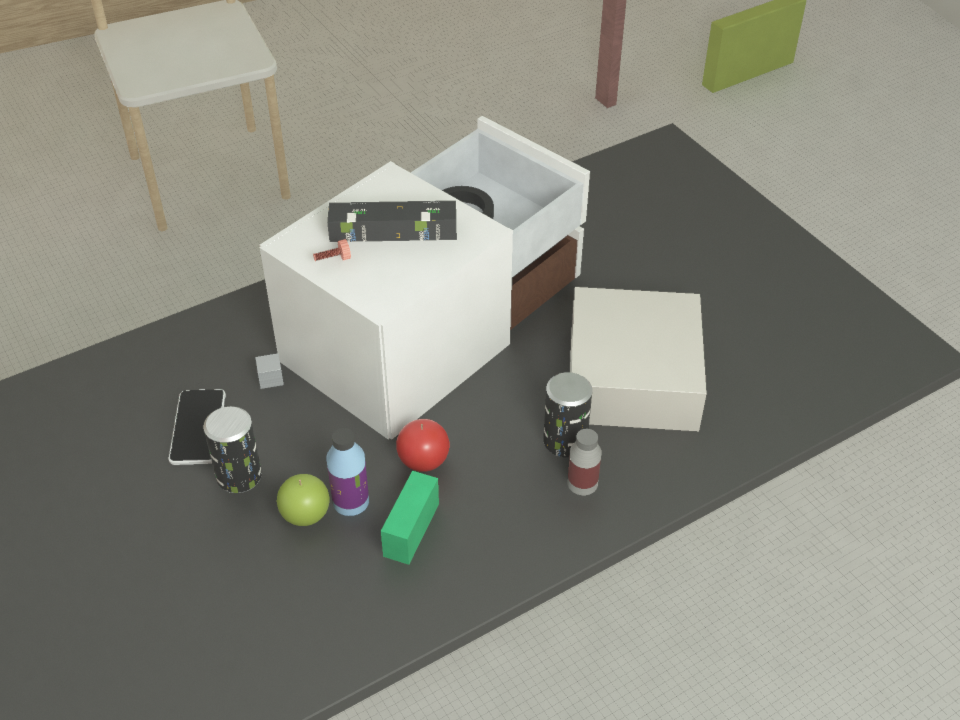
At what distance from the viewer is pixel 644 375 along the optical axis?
1.798 m

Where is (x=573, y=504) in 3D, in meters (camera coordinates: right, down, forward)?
(0.134, 0.208, 1.738)

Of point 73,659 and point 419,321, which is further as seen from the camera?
point 419,321

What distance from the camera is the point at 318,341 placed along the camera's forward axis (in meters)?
1.802

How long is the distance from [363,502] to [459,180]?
616mm

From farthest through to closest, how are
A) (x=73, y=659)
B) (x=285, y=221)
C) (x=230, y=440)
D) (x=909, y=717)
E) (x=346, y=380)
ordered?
1. (x=285, y=221)
2. (x=909, y=717)
3. (x=346, y=380)
4. (x=230, y=440)
5. (x=73, y=659)

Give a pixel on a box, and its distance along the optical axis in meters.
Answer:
(640, 357), 1.824 meters

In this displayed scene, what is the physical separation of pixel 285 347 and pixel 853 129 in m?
2.652

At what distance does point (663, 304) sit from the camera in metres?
1.905

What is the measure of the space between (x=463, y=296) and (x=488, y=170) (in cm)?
36.1

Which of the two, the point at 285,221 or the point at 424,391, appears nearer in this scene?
the point at 424,391

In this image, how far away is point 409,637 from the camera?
1.586 m

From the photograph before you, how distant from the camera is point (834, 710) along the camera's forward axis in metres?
2.503

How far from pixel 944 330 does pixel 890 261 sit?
0.967 ft

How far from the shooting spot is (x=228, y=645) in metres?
1.577

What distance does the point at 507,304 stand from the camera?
1.893 meters

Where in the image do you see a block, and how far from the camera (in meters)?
(269,371), 1.872 meters

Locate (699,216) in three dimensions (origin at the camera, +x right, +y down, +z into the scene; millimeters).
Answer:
(398, -260, 2193)

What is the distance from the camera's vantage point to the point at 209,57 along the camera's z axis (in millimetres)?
3386
